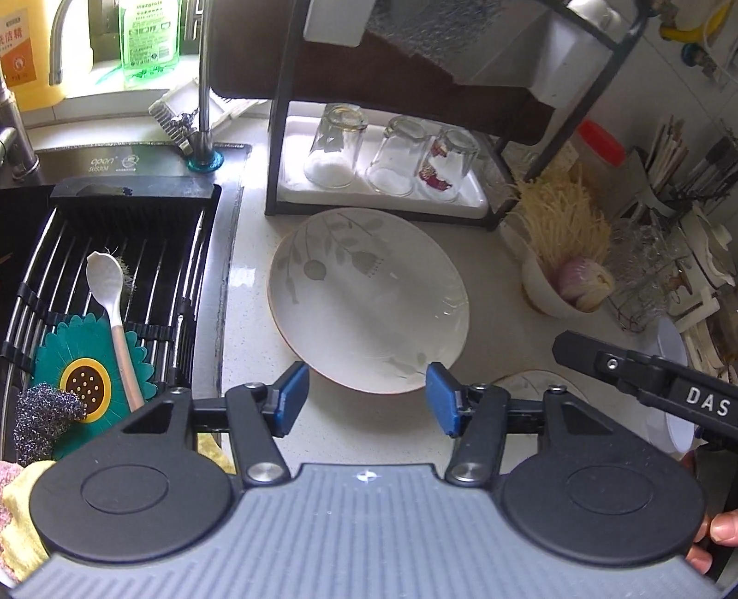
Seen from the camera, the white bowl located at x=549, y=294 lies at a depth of 33.3 centimeters.
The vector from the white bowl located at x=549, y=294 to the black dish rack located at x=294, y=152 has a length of 32.7 centimeters.
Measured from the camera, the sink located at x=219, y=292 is 28.9 centimeters away.
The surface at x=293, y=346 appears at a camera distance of 26.3 centimeters.
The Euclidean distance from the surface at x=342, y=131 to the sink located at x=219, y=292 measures 21.4 centimeters.
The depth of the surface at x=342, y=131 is 35.2 centimeters.
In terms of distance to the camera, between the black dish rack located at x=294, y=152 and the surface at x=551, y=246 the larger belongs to the black dish rack located at x=294, y=152.
